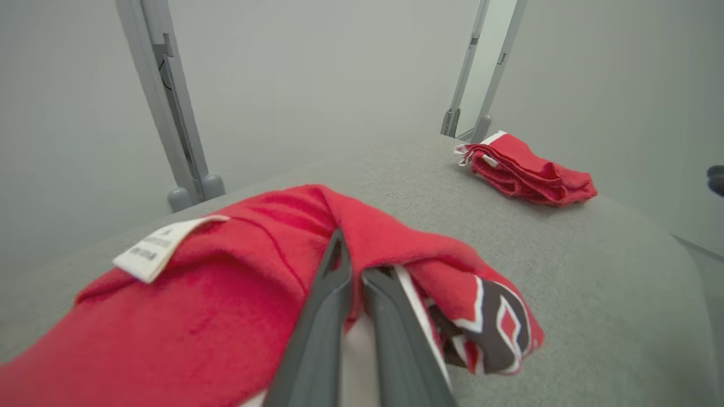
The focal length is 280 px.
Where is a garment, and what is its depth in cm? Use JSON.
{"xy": [524, 176], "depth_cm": 34.2}
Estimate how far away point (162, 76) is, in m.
0.443
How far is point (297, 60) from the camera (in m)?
0.594
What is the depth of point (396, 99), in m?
0.891
